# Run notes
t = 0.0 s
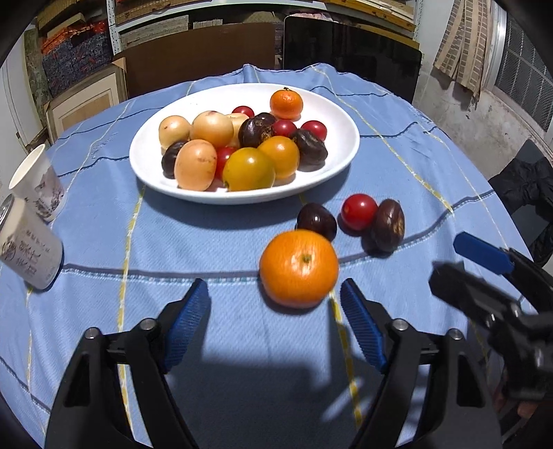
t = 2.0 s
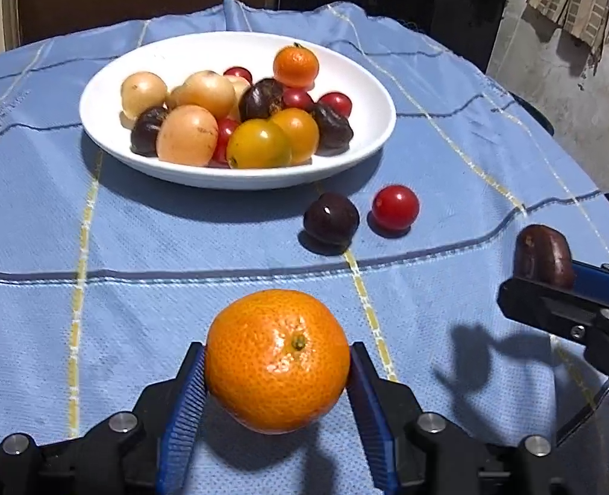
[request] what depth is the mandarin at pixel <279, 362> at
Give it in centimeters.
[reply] approximately 9.7 centimeters
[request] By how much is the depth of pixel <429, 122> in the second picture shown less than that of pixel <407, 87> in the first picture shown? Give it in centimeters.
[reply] 66.1 centimeters
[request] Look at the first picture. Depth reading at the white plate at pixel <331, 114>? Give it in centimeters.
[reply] approximately 24.3 centimeters
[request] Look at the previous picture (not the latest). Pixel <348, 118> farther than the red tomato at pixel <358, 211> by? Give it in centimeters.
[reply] approximately 6.7 centimeters
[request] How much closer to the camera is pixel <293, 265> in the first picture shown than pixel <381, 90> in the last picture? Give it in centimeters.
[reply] 19.7 centimeters
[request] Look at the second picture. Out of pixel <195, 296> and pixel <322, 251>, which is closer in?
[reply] pixel <195, 296>
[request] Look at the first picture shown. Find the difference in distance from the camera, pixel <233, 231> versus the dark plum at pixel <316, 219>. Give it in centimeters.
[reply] approximately 2.2 centimeters
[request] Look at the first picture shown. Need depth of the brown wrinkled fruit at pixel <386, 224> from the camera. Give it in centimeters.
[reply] approximately 13.8 centimeters
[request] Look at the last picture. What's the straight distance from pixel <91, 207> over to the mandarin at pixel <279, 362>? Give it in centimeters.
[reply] approximately 18.2 centimeters
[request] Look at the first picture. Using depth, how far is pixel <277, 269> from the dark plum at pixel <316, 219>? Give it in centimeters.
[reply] approximately 5.0 centimeters
